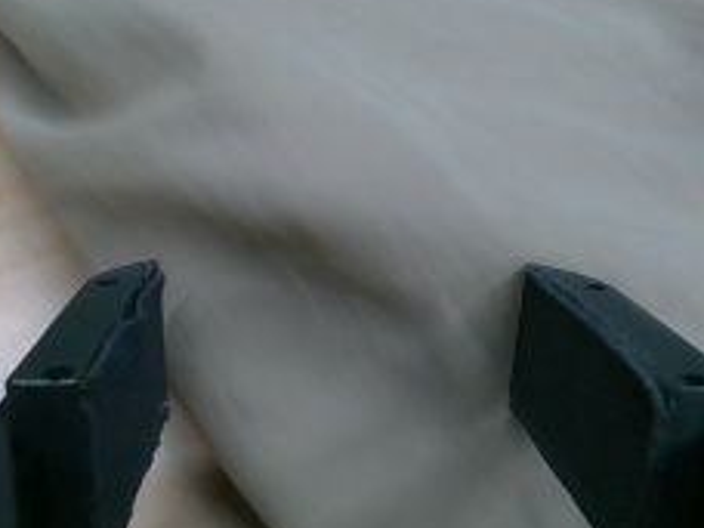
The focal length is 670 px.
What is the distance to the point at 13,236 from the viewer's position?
5.43 inches

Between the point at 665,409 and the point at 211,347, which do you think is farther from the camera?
the point at 211,347

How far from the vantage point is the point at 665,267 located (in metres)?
0.137

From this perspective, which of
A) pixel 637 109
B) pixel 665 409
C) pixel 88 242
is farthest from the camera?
pixel 637 109

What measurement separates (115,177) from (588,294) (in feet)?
0.257

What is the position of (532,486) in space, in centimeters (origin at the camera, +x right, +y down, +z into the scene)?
(2.6, 3.3, 10.1)

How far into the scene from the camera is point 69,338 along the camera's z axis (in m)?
0.074

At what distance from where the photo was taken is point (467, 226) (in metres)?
0.108

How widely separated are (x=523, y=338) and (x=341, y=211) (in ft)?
0.107

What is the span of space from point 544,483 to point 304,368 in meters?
0.039

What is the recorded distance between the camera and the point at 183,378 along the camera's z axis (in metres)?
0.104

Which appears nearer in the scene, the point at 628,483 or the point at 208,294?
the point at 628,483

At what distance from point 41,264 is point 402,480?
0.088 meters

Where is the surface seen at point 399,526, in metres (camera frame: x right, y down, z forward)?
(0.007, 0.037, 0.096)

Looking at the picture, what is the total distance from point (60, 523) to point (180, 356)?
0.130ft

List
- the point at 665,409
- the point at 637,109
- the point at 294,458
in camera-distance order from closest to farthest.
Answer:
the point at 665,409, the point at 294,458, the point at 637,109

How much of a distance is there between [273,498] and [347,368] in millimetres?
22

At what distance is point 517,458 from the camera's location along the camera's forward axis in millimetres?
102

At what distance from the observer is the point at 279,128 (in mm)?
114

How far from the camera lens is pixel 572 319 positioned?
89 mm

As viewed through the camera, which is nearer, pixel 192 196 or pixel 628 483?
pixel 628 483

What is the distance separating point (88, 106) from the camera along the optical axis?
0.420 feet

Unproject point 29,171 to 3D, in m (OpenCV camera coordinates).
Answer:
(-0.063, -0.018, 0.124)
